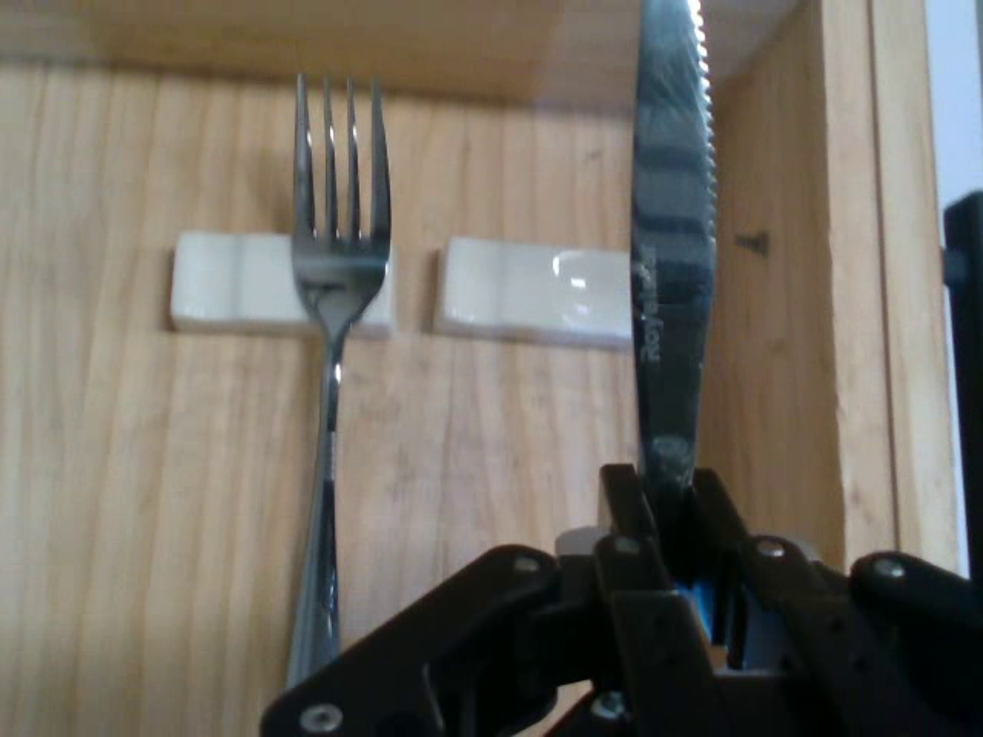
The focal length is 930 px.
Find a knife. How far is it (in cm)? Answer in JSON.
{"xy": [671, 292], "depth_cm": 16.4}
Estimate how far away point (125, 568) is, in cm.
31.0
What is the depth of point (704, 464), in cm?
34.0
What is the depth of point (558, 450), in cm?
33.4
